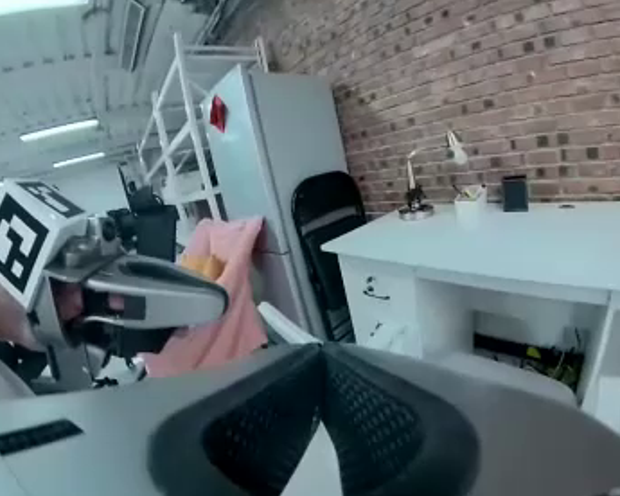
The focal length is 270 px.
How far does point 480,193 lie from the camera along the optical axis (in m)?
0.88

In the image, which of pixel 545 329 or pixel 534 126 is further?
pixel 545 329

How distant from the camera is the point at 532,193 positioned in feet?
2.79

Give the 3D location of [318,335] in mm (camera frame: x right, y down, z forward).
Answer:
(44, 453, 1400)

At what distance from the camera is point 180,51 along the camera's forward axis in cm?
130.2

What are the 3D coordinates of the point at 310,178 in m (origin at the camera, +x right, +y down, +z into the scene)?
(-0.002, -0.324, 1.248)

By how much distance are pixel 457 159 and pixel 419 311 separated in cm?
57.3

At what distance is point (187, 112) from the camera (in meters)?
1.43

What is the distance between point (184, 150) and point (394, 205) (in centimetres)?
187.2

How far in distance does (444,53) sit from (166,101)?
2160mm

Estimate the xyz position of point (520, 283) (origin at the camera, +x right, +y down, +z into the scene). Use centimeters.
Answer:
(45.6, 8.9, 50.7)

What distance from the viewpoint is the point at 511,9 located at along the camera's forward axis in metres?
0.62

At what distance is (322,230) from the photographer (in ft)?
4.29

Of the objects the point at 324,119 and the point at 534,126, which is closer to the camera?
the point at 534,126

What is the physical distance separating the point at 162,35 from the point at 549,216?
3194 millimetres

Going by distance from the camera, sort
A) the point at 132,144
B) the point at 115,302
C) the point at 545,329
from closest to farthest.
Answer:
the point at 115,302 → the point at 545,329 → the point at 132,144

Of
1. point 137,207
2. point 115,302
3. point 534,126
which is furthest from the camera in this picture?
point 137,207

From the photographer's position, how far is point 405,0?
0.89 m

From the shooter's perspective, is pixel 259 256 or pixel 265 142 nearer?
pixel 265 142

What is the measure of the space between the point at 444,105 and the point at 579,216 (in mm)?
693

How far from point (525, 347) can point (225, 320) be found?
1.35 metres

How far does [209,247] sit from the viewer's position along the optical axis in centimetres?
153.4

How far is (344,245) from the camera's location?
994 mm
